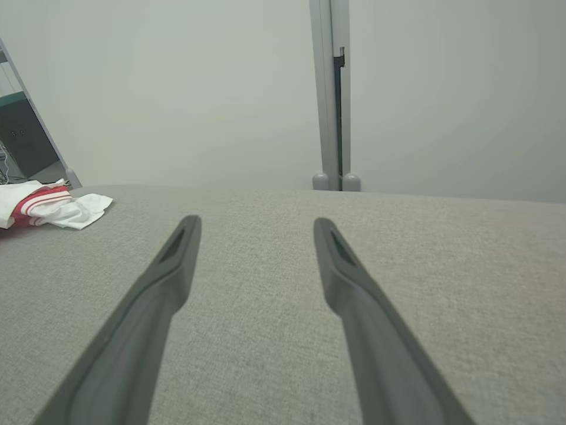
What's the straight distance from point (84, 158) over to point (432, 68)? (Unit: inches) 42.1 inches
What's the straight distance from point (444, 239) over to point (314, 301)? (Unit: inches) 5.4 inches
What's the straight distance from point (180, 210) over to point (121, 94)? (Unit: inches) 23.0 inches
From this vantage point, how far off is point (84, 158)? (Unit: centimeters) 96.8 centimeters
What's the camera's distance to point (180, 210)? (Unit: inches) 15.1 inches
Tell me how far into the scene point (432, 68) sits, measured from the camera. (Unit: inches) 20.1 inches
